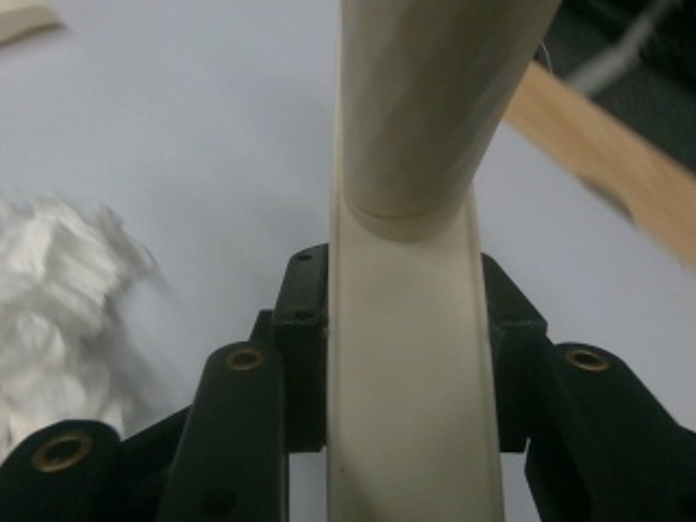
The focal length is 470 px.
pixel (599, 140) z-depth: 12.6 in
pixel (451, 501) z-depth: 2.7 in
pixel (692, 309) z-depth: 9.4 in
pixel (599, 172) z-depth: 12.0 in
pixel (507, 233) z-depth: 9.5 in
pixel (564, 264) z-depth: 9.4 in
